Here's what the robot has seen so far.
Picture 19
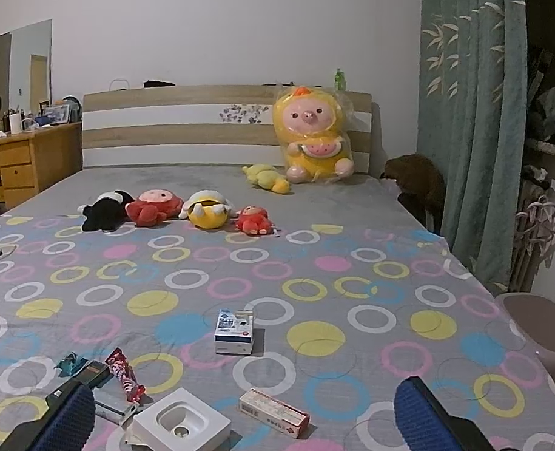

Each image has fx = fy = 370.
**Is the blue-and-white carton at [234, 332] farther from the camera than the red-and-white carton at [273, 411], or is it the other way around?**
blue-and-white carton

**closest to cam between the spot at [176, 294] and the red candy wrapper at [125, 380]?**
red candy wrapper at [125, 380]

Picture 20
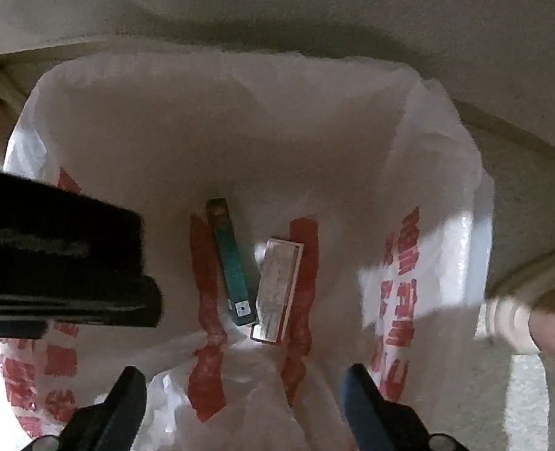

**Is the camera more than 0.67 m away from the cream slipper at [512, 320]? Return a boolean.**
false

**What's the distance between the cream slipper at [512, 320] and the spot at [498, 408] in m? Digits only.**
0.117

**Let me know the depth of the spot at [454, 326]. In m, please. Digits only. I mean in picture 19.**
0.710

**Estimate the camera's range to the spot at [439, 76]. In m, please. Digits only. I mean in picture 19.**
1.784

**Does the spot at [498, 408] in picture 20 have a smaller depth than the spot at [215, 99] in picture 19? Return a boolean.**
true

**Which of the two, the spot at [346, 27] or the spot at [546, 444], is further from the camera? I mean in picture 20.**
spot at [546, 444]

